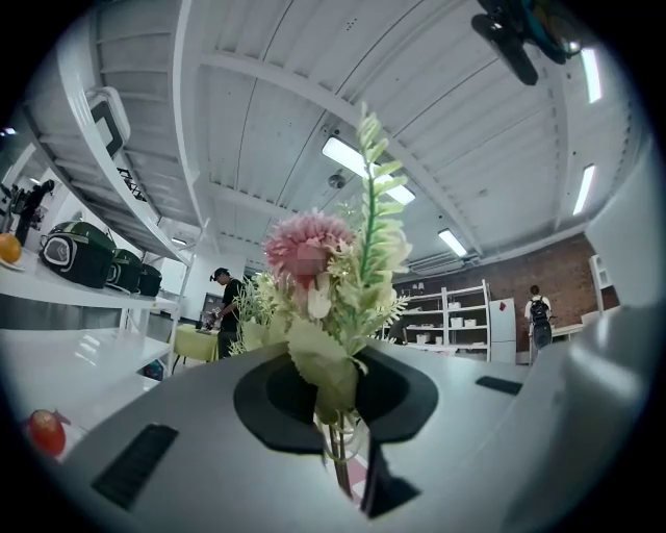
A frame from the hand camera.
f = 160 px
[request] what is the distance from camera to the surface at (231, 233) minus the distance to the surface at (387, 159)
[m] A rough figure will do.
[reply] 2.1
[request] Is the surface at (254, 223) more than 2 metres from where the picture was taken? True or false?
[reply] true
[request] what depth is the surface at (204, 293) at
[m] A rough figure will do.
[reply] 3.8
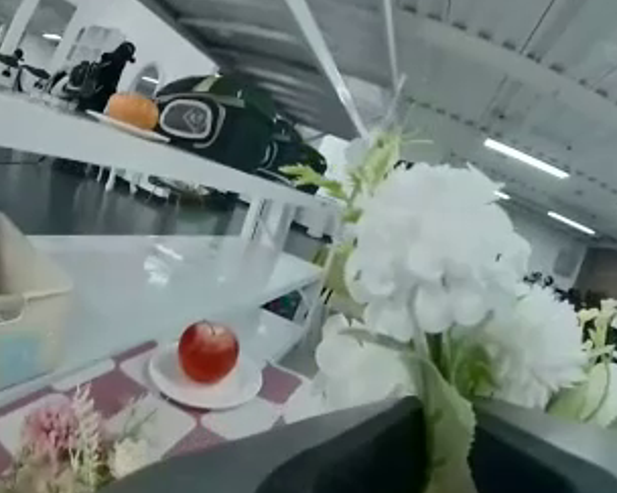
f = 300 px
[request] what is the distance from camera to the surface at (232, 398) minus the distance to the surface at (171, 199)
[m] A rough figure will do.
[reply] -3.4
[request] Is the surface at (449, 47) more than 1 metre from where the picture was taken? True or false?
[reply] true
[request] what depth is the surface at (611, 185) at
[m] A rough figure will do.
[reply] 2.9
